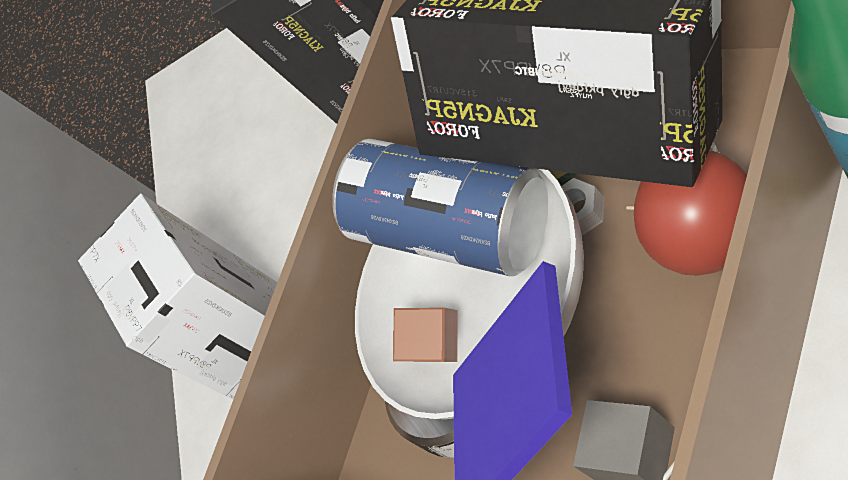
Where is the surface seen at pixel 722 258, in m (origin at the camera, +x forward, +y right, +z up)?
(0.682, 0.175, -0.011)

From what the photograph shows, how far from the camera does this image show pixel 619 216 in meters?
0.780

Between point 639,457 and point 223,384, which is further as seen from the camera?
point 223,384

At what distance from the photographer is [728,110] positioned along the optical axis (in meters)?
0.771

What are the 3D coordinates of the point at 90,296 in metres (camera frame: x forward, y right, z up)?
(1.095, -0.313, -0.053)

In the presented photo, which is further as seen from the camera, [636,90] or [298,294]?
[298,294]

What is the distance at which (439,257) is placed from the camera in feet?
2.341

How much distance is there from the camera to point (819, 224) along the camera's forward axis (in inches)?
26.99

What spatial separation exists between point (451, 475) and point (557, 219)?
18.3 cm

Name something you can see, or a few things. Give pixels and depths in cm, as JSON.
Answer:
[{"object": "box", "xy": [179, 295], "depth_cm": 72.5}, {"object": "tile", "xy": [512, 385], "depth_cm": 61.3}]

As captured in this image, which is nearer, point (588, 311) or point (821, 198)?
point (821, 198)

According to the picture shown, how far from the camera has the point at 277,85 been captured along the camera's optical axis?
40.51 inches

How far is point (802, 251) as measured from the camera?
0.665 m

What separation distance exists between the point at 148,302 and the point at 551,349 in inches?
10.99

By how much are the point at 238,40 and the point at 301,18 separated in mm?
243

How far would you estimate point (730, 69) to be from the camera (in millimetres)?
784

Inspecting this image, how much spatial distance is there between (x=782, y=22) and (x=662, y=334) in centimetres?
21.4

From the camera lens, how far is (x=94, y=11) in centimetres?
304.9
